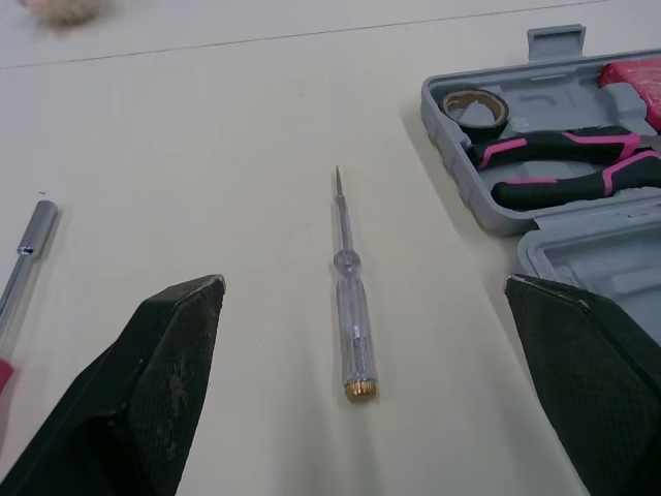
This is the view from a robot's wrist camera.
Which is nearer to us in this shot, the surface at x=571, y=177 or the surface at x=572, y=93?
the surface at x=571, y=177
Next, the distance between the surface at x=373, y=149 and the surface at x=334, y=266. (in inches) A rough figure will do.
approximately 3 inches
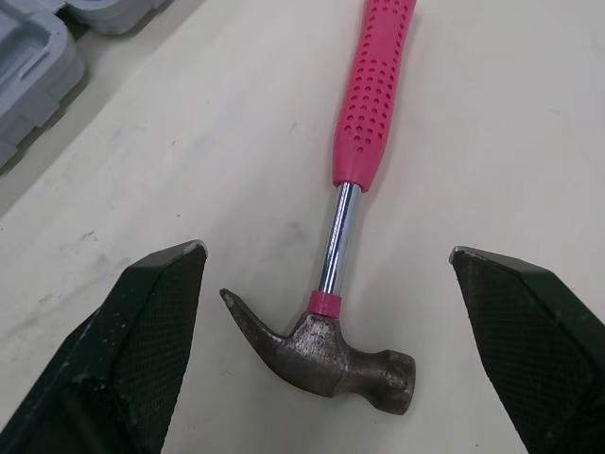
Which is nearer to us in this shot, the surface at x=550, y=343 or the pink-handled hammer located at x=332, y=352?
the surface at x=550, y=343
Next, the distance between the surface at x=47, y=196 and the pink-handled hammer located at x=332, y=352. (in inches) A rough figure will do.
approximately 5 inches
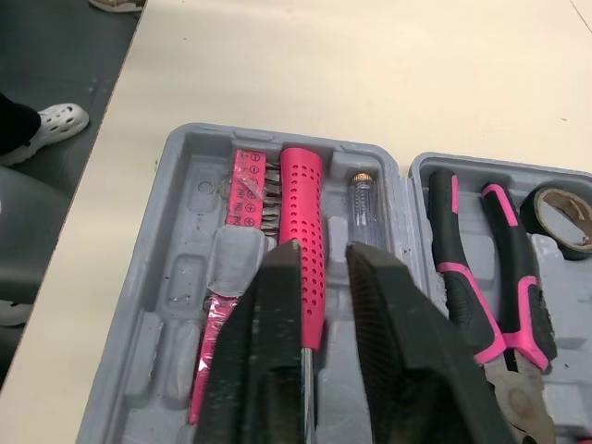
Which is nearer to us in this shot, the surface at x=41, y=204 or the surface at x=129, y=239?
the surface at x=129, y=239
Next, the distance between the pink-handled steel hammer located at x=303, y=212 and the grey plastic tool case located at x=162, y=277. (in inches) A rough figure will do.
approximately 3 inches
